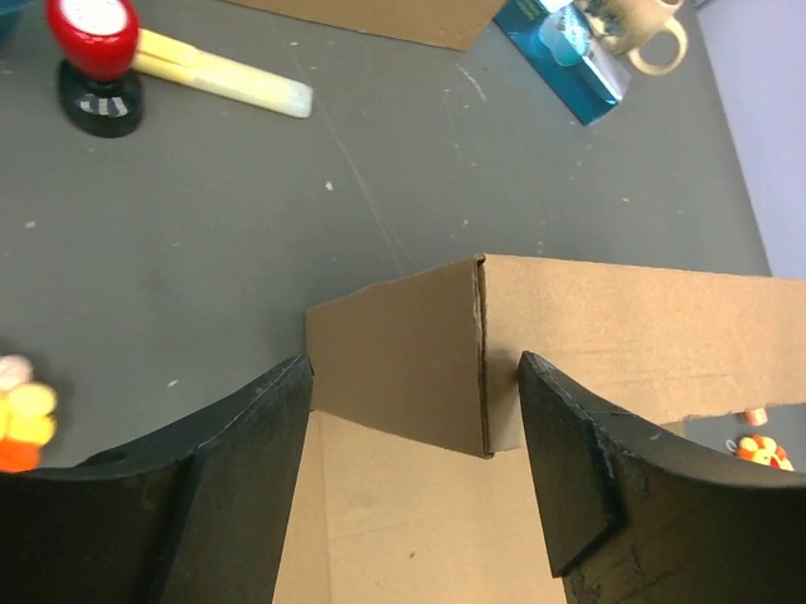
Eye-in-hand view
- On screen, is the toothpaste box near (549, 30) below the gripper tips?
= No.
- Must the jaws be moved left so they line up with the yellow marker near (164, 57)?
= Yes.
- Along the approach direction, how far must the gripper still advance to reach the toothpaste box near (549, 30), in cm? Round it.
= 40
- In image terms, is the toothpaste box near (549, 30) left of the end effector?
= No.
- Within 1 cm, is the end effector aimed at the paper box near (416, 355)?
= No.
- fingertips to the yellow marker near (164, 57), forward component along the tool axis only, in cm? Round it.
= 21
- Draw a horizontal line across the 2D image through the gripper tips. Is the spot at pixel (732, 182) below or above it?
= Above.
